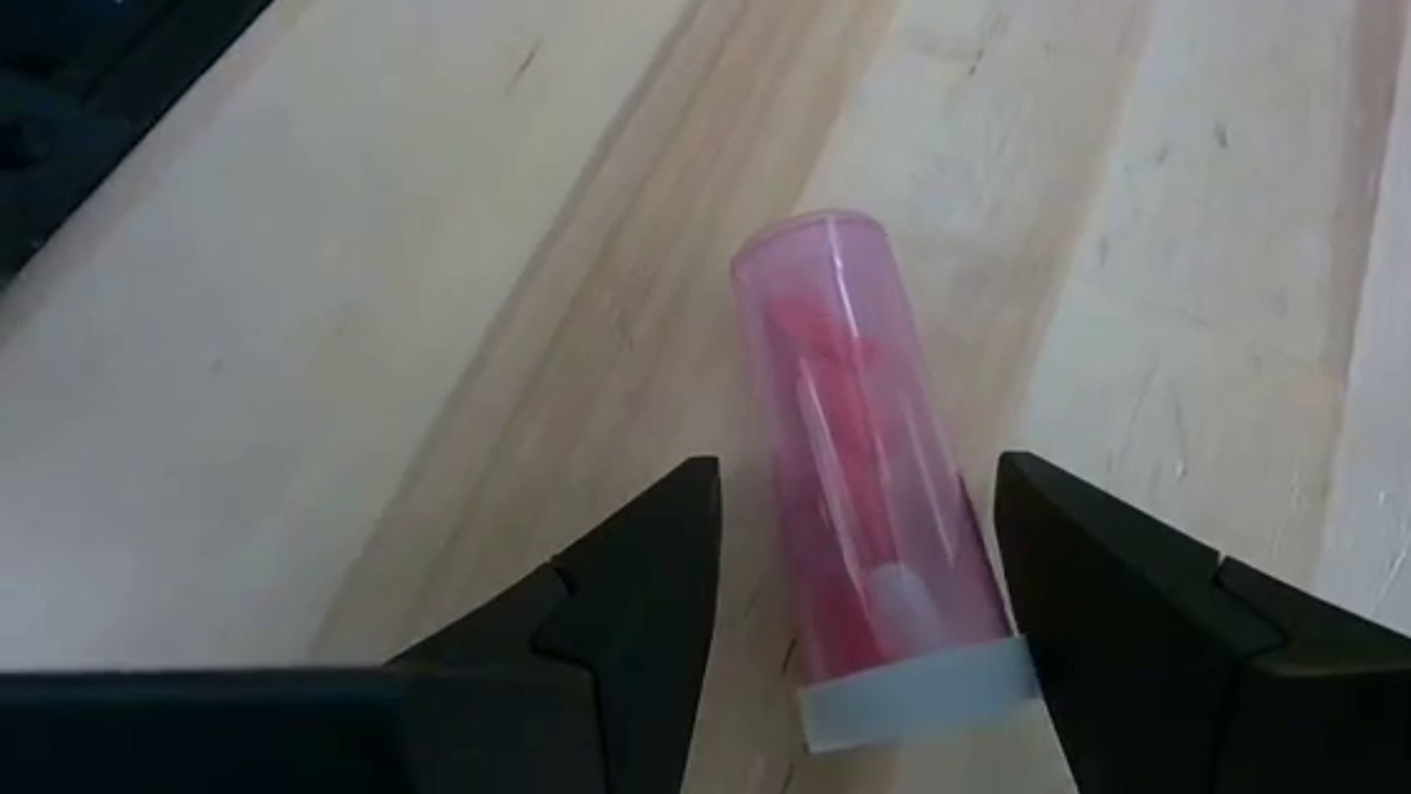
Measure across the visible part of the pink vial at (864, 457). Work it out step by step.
Actual size ≈ 7.1 cm
Edge pixels: (810, 214), (924, 726)
Size in pixels = √((924 - 810)² + (726 - 214)²) = 525 px
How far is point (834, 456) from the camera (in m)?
0.110
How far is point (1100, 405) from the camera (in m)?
0.124
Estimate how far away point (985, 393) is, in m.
0.123
